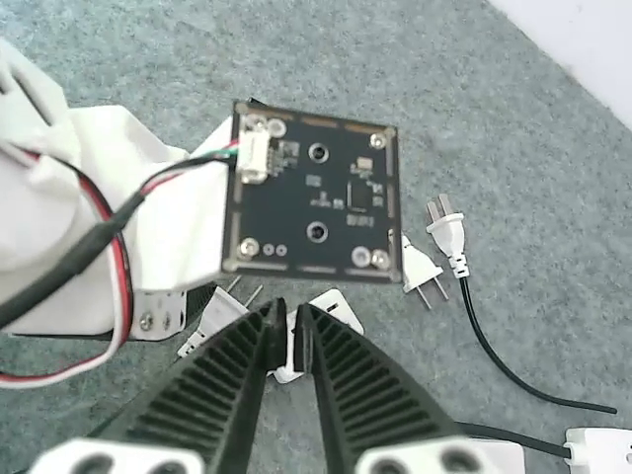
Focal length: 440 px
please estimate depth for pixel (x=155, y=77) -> Roughly 285 mm from the viewpoint.
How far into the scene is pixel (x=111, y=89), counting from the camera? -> That's 274 mm.
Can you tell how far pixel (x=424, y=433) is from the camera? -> 82 mm from the camera.
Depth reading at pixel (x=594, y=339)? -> Somewhere near 288 mm.
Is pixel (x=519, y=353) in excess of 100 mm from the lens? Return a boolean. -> true
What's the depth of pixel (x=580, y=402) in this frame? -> About 265 mm from the camera.
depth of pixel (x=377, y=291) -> Its depth is about 265 mm.
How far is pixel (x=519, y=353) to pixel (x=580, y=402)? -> roughly 44 mm
